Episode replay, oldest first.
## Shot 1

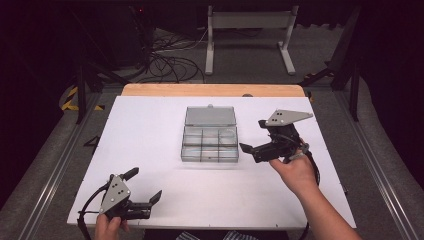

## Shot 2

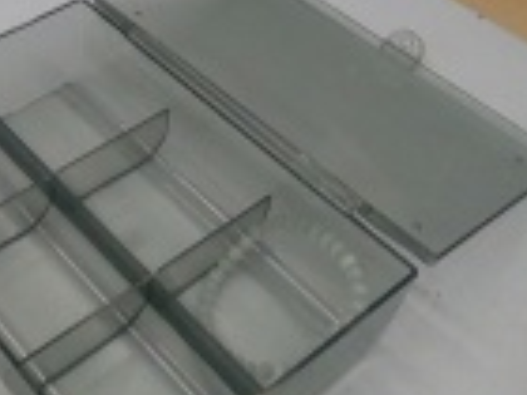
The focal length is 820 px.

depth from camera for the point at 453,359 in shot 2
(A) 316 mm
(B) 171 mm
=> (A)
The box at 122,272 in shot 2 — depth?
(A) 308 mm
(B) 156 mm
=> (A)
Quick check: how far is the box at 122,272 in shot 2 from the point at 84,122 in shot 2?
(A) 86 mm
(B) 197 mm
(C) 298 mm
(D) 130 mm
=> (A)
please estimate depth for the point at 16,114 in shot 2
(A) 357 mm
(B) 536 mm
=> (A)
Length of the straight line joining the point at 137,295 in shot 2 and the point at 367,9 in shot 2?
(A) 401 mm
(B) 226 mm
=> (B)
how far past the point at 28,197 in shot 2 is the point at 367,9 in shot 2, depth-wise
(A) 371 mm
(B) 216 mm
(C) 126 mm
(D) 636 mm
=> (C)
